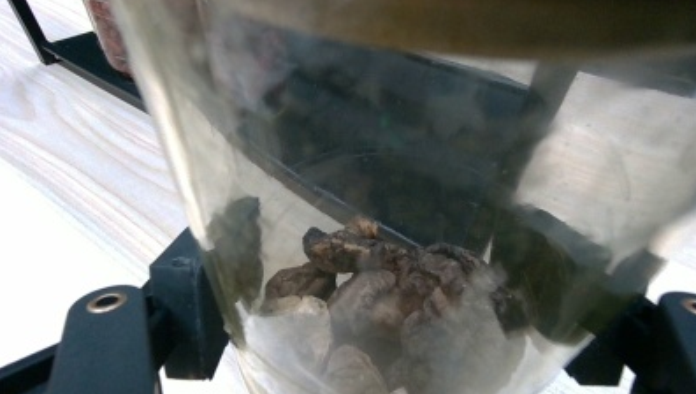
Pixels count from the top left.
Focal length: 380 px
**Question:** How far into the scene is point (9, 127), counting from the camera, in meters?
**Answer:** That's 0.261 m.

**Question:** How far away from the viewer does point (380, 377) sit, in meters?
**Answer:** 0.063 m or so.

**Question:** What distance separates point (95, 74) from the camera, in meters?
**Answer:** Roughly 0.293 m.

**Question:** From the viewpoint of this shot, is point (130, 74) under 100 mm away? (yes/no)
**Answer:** No

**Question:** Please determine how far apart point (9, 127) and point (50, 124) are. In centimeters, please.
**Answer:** That's roughly 2.5 cm.

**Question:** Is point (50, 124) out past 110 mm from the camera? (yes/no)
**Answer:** Yes

